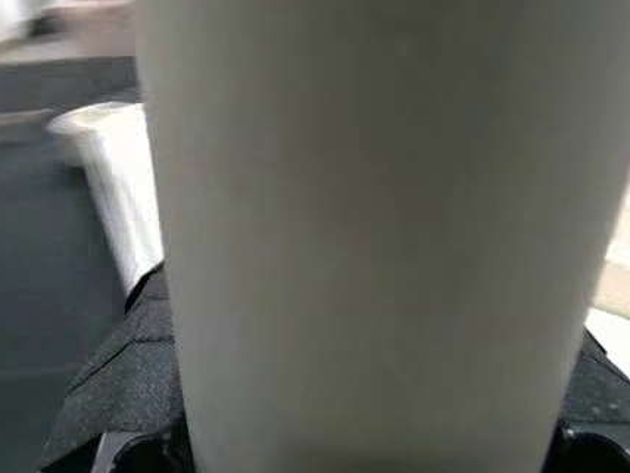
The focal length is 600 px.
**What's the camera's distance to the surface at (485,128)?**
4.3 cm.

**Say how far the surface at (223,168) is from the surface at (142,370).**
2.9 cm.

**How far away does the surface at (142,370) sit from the point where this was shot?**
6.5 cm.

**Please report the distance between the lens and the surface at (610,392).**
7.0 cm.

**What's the spatial distance between the surface at (409,217) and the surface at (533,276)?**
1.3 cm.

**Estimate depth: the surface at (409,217).**
4.7 cm.

**What's the camera's distance to the surface at (533,276)?**
5.2 cm.

**Check whether the distance from the camera to the surface at (223,168) is below 3.8 cm. (yes/no)**
No.

